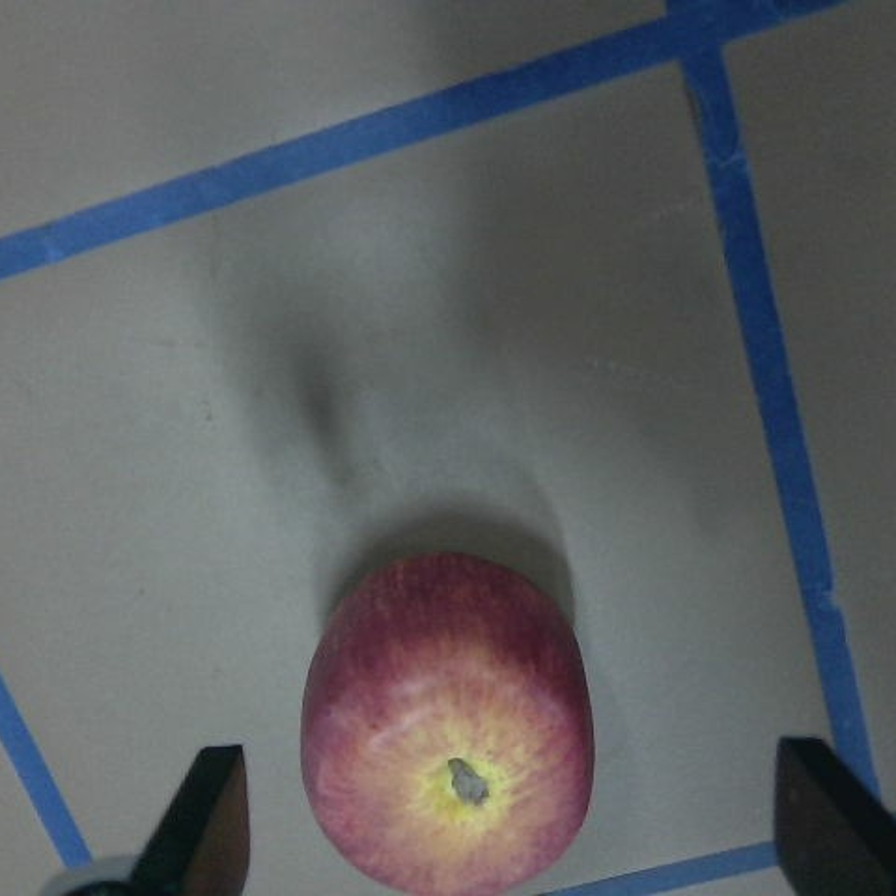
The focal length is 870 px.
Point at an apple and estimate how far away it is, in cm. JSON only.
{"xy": [447, 742], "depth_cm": 18.9}
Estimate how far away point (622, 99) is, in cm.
20.3
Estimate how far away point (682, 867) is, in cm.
26.3
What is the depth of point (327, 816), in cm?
19.9
